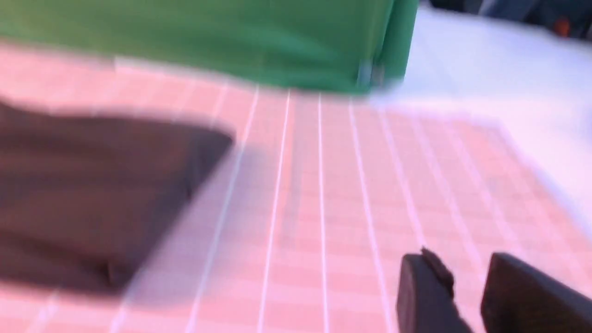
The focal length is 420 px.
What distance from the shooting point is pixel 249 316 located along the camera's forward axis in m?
0.30

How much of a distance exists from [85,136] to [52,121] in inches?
1.50

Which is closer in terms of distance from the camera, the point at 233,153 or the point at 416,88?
the point at 233,153

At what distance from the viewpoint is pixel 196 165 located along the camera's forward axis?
0.42 metres

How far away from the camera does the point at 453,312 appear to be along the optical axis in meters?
0.09

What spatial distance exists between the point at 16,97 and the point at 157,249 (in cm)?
33.6

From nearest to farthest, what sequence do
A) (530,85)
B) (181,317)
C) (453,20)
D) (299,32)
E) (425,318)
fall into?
(425,318) < (181,317) < (299,32) < (530,85) < (453,20)

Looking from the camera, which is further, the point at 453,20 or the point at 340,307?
the point at 453,20

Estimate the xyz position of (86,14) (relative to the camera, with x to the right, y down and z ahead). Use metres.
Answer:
(-0.327, -0.240, 0.631)

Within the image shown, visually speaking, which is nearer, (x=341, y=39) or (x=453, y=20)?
(x=341, y=39)

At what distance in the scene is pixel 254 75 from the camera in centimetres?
66.0

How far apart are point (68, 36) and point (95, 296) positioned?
0.52 meters

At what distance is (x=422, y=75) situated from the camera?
804mm

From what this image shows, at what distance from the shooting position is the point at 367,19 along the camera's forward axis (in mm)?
621

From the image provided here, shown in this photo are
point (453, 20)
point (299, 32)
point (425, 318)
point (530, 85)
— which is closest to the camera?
point (425, 318)

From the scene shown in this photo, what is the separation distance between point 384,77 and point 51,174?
0.52 metres

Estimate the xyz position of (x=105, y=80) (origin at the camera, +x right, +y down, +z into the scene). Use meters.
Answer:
(-0.280, -0.132, 0.594)

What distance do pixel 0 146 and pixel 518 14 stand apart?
139.4 centimetres

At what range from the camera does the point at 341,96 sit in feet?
2.18

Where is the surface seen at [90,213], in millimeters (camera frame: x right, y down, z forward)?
(-163, 30, 320)

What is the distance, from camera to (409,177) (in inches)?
19.44

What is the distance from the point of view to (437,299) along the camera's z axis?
8.8 centimetres

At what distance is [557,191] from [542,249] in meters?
0.14
